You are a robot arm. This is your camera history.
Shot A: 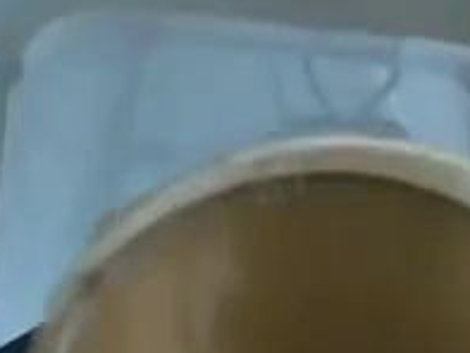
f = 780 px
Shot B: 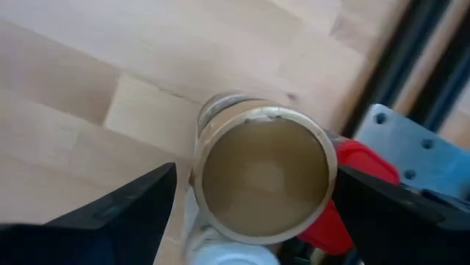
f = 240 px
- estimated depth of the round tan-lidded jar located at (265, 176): 10 centimetres.
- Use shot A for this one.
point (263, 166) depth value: 7 centimetres.
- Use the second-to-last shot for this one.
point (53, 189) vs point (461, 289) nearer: Point (461, 289).
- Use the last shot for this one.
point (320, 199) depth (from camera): 11 centimetres.
